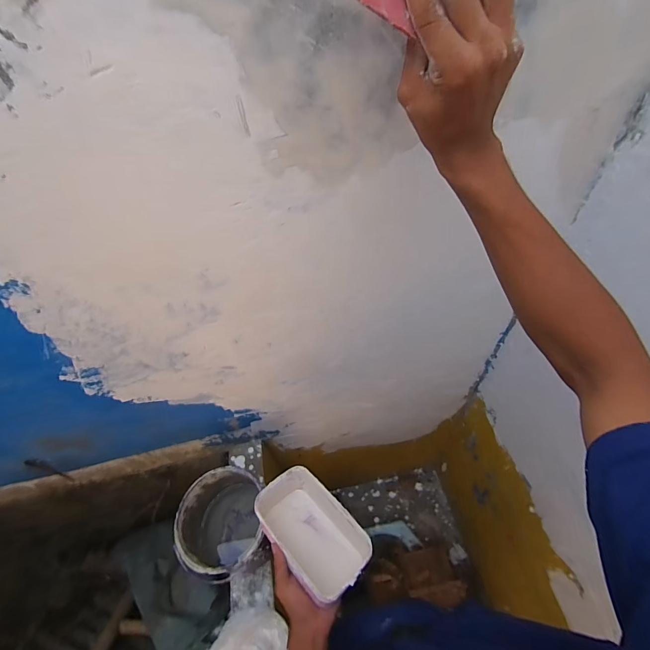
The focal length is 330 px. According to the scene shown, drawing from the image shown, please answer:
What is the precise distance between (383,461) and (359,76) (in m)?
1.538

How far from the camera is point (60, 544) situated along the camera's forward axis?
4.144 ft

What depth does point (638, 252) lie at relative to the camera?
0.438m

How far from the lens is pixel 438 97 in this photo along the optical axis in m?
0.246

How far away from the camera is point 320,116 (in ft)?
1.132

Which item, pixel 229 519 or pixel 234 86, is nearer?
pixel 234 86

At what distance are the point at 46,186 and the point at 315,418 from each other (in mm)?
740

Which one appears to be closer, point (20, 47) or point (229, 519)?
point (20, 47)

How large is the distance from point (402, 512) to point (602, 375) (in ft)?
4.621

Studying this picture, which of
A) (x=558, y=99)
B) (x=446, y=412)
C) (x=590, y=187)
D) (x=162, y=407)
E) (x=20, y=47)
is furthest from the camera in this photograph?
(x=446, y=412)

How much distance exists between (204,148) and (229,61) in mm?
83

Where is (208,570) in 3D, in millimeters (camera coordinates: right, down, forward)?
(-217, 458, 623)

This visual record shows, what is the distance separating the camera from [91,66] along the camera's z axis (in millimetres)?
278

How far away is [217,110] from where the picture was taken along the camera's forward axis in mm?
324

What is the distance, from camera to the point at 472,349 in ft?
2.700

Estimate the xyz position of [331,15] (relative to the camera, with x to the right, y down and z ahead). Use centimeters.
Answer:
(0.5, -26.4, 28.5)

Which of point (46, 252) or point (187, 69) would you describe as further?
point (46, 252)

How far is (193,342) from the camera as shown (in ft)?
1.891

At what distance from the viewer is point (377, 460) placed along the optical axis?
61.52 inches

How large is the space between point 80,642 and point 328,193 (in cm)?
171.1

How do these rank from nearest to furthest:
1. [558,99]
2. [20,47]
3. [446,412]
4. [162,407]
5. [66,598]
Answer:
1. [20,47]
2. [558,99]
3. [162,407]
4. [446,412]
5. [66,598]

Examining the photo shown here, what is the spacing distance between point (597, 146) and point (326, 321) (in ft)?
1.471

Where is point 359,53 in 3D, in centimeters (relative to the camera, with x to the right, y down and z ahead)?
(3.2, -25.2, 31.0)
